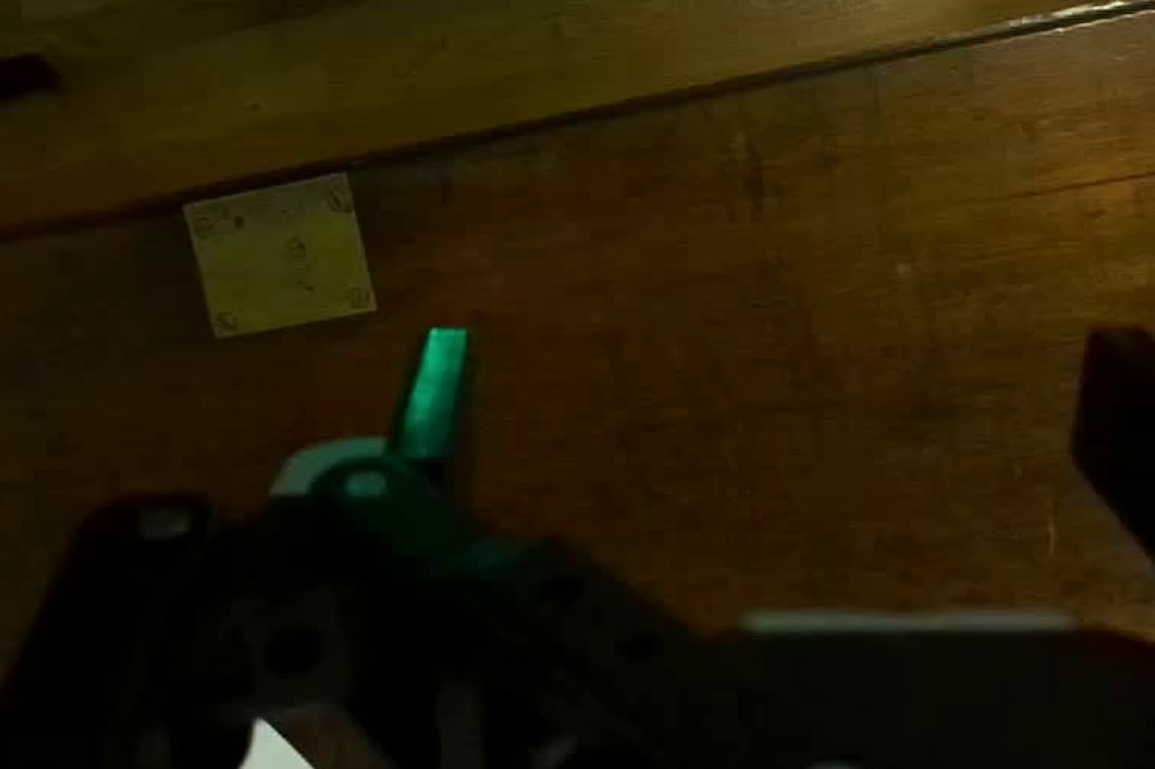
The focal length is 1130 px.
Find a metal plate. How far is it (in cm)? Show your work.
Pixel: (281, 255)
Opposite edges: (200, 274), (362, 241)
Apparent size = √((362 − 200)² + (274 − 241)²) = 165 px
Real size ≈ 7.9 cm
Distance from the camera = focal length × real size / apparent size = 1130 × 7.9 / 165 = 54.1 cm
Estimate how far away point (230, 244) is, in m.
0.531
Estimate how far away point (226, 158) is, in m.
1.454
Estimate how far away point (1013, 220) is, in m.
0.509
